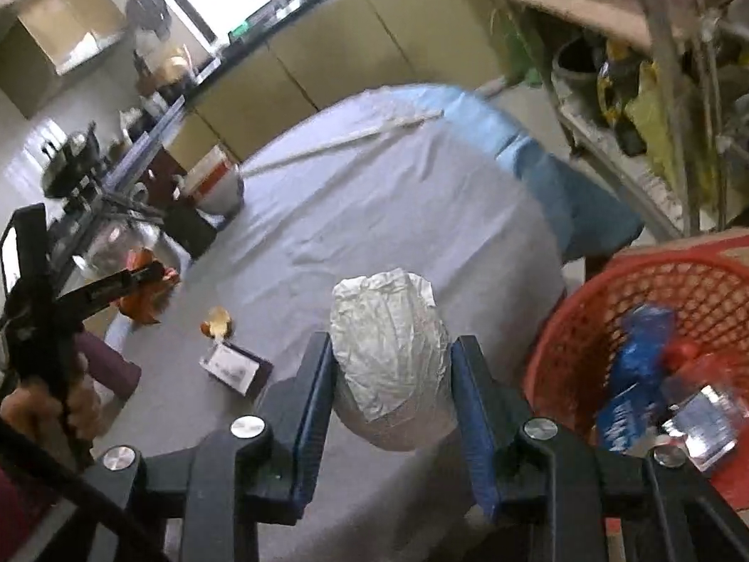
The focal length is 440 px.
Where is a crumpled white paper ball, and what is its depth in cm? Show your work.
Location: (390, 358)
Opposite edges: (337, 365), (449, 356)
Size in pixels = √((449 − 337)² + (365 − 356)²) = 112 px
Real size ≈ 3.0 cm
Depth = focal length × real size / size in pixels = 440 × 3.0 / 112 = 11.8 cm
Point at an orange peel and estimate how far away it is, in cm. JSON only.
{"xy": [218, 319], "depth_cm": 53.5}
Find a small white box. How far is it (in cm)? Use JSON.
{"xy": [237, 365], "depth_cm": 45.1}
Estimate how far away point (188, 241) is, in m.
0.760
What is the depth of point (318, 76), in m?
1.677
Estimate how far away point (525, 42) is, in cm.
107.9
